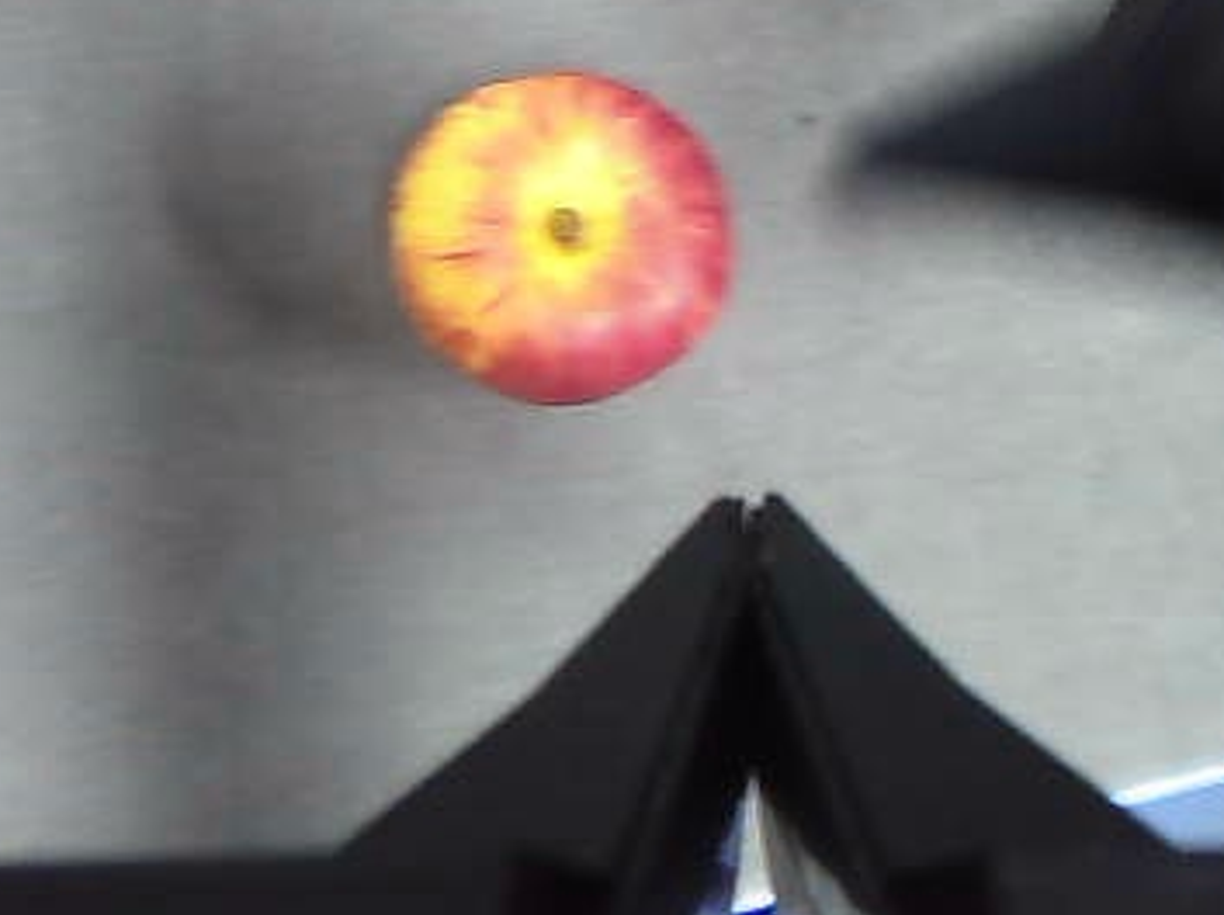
In this image, is the apple narrower than 9 centimeters? Yes or no? yes
camera to the apple distance pls
Report lengths in cm. Digits only. 31.6
